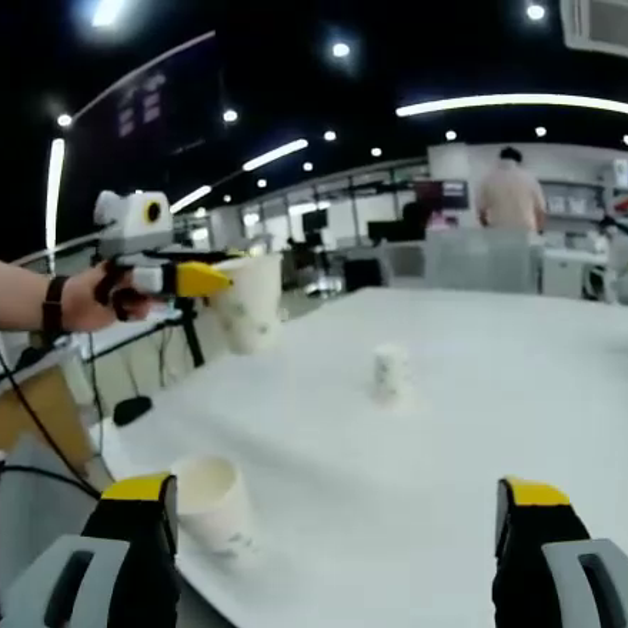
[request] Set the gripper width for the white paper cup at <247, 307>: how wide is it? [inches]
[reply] 2.3 in
